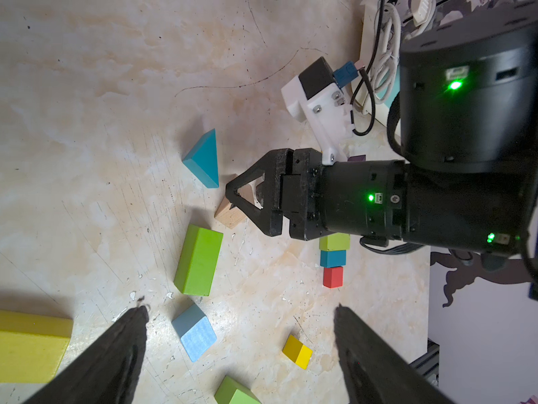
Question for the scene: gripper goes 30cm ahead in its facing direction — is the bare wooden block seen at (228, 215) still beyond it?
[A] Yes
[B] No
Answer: B
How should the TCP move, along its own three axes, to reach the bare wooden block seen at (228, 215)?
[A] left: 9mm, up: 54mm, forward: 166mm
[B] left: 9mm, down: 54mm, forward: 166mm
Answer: B
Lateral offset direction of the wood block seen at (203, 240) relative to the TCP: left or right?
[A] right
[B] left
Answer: B
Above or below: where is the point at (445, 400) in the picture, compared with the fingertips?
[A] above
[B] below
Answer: B
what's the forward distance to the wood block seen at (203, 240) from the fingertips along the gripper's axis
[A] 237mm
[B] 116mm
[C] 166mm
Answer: B
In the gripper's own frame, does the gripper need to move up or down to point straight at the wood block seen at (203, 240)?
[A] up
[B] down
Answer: B
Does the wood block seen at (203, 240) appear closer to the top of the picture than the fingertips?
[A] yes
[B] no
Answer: A
